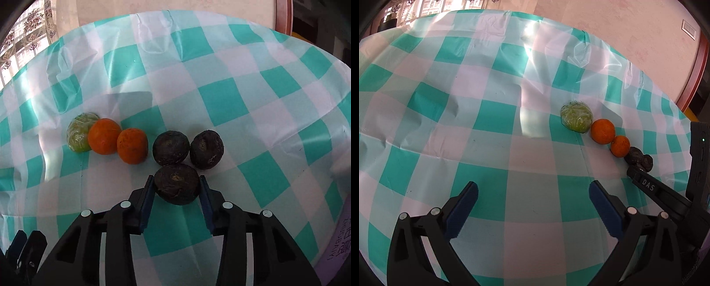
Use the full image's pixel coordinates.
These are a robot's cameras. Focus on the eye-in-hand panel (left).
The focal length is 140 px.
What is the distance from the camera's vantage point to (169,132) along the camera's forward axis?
137 millimetres

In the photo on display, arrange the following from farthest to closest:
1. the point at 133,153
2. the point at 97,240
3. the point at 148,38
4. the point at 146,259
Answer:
the point at 148,38 > the point at 133,153 > the point at 146,259 > the point at 97,240

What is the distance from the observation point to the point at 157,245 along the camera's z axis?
9.2 centimetres

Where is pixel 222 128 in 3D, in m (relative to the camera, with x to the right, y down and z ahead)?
(0.059, -0.022, 0.163)

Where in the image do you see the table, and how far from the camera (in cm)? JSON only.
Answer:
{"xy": [230, 99], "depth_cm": 16.3}

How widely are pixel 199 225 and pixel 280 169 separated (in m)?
0.118

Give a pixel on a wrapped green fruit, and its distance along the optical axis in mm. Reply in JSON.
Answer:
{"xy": [80, 133], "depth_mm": 141}

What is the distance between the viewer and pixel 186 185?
0.106 m

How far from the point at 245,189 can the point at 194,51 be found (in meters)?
0.203

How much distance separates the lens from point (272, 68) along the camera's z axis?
15.3cm

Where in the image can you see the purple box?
[343,246]

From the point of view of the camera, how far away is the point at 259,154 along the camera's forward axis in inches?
5.70

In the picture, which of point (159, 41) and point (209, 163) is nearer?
point (209, 163)

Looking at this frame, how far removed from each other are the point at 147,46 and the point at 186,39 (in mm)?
62

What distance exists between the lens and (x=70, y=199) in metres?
0.116

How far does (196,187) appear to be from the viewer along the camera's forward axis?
0.353 ft

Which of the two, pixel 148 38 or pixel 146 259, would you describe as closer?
pixel 146 259

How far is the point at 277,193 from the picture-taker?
0.111 m

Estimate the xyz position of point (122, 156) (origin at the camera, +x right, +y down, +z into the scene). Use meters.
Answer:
(-0.054, 0.010, 0.127)

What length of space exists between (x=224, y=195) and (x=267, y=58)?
0.229m
